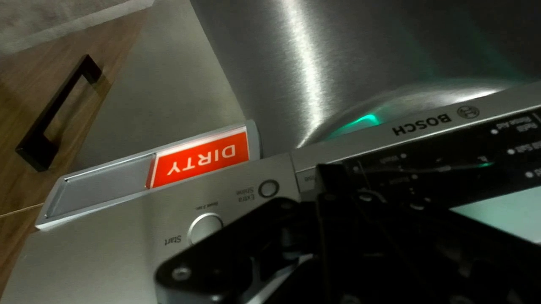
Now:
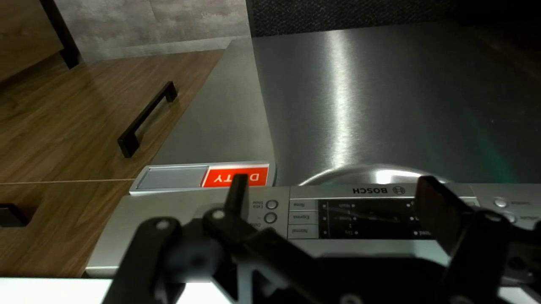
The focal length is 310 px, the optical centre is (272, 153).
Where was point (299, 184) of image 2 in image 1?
[297, 145]
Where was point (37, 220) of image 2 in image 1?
out of view
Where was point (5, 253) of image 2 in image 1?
out of view
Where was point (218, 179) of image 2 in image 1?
[173, 169]
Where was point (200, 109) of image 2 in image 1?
[132, 79]
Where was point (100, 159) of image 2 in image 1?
[4, 183]
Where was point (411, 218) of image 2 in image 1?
[509, 151]
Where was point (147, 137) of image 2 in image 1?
[68, 135]
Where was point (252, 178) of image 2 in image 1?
[226, 154]
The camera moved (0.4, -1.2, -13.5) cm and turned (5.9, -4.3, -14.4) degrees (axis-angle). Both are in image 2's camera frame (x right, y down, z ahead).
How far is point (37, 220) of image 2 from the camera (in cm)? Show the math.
In image 1: out of view, so can't triangulate
Estimated depth ≈ 39.2 cm
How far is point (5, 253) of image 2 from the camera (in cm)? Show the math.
In image 1: out of view, so can't triangulate
Estimated depth ≈ 35.4 cm
